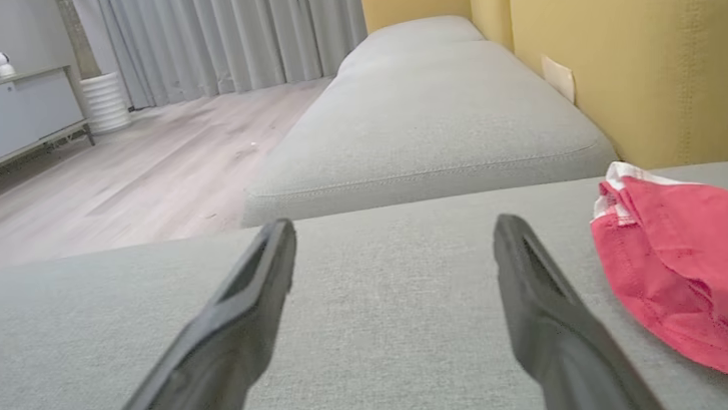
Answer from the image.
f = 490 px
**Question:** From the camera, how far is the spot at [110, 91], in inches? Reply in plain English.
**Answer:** The spot at [110, 91] sits 129.7in from the camera.

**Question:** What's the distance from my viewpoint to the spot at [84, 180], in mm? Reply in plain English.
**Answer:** The range from the camera to the spot at [84, 180] is 2340mm.

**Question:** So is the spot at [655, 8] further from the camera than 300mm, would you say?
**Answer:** yes

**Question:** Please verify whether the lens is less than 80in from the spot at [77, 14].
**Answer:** no

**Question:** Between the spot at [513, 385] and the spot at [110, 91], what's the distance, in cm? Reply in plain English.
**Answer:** In the real scene, the spot at [513, 385] and the spot at [110, 91] are separated by 360.9cm, point to point.

